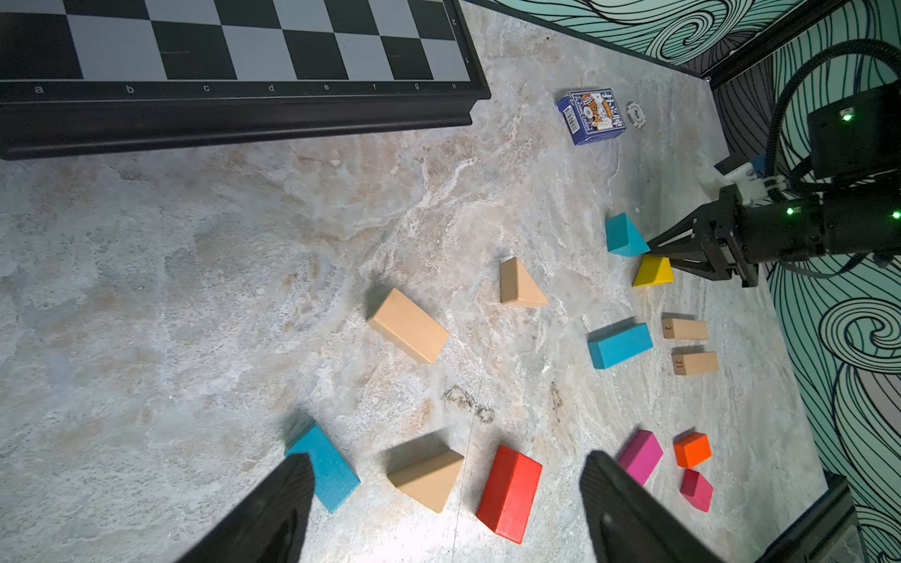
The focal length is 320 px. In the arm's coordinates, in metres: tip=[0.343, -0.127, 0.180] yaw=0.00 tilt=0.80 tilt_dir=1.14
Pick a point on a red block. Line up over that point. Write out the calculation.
Red block: at (511, 487)
Where the gripper would land: (359, 407)
Error right in the picture ≈ 0.121 m
Error up in the picture ≈ -0.061 m
Picture right, in the arm's axes = (cos(yaw), sin(yaw)) = (cos(0.00), sin(0.00)) = (1.000, 0.000)
Picture up, in the arm's axes = (-sin(yaw), cos(yaw)) = (0.000, 1.000)
Move = error right × picture right + error up × picture up = 0.121 × (1.000, 0.000) + (-0.061) × (0.000, 1.000) = (0.121, -0.061) m
New position = tip + move = (0.343, -0.127) + (0.121, -0.061) = (0.464, -0.188) m
Length of the move = √(0.121² + (-0.061)²) = 0.136 m
Lined up to begin with (within 0.02 m)? 0.136 ≥ 0.02, so no
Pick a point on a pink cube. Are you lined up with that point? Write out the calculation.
Pink cube: at (639, 460)
Where the gripper would land: (359, 407)
Error right in the picture ≈ 0.296 m
Error up in the picture ≈ -0.063 m
Picture right, in the arm's axes = (cos(yaw), sin(yaw)) = (cos(0.00), sin(0.00)) = (1.000, 0.000)
Picture up, in the arm's axes = (-sin(yaw), cos(yaw)) = (0.000, 1.000)
Move = error right × picture right + error up × picture up = 0.296 × (1.000, 0.000) + (-0.063) × (0.000, 1.000) = (0.296, -0.063) m
New position = tip + move = (0.343, -0.127) + (0.296, -0.063) = (0.639, -0.190) m
Length of the move = √(0.296² + (-0.063)²) = 0.303 m
Lined up (within 0.02 m)? 0.303 ≥ 0.02, so no
